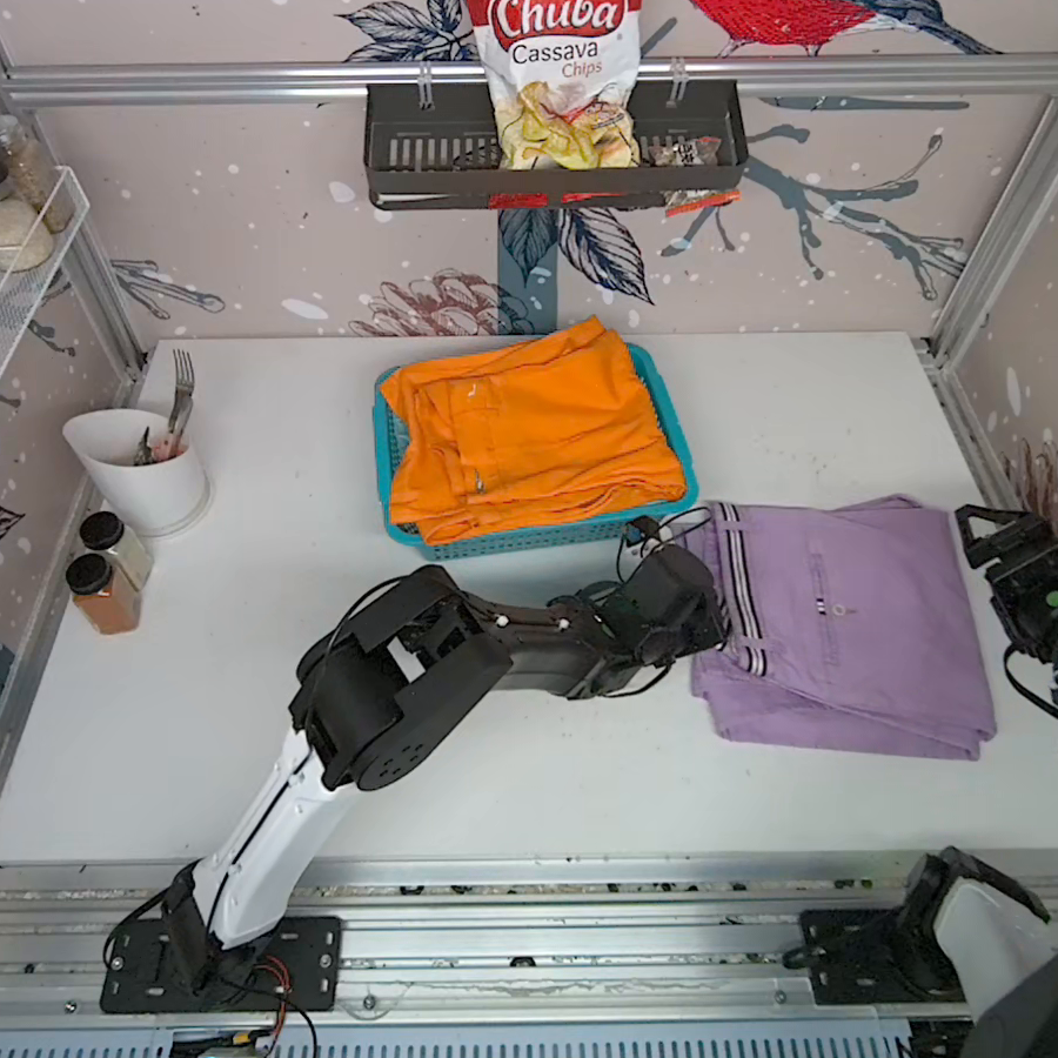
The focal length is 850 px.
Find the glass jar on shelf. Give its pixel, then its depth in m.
(31, 172), 0.866 m
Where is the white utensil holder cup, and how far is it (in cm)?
(168, 496), 99.0 cm
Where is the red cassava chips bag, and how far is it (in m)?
(555, 14), 0.815 m
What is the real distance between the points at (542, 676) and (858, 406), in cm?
74.4
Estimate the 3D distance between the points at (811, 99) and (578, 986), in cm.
96.5
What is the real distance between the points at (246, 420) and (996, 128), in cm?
102.3
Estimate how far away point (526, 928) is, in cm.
78.1
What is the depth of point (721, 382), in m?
1.209
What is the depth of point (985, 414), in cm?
119.8
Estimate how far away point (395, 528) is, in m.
0.923
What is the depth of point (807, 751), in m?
0.869
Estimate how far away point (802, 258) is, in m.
1.197
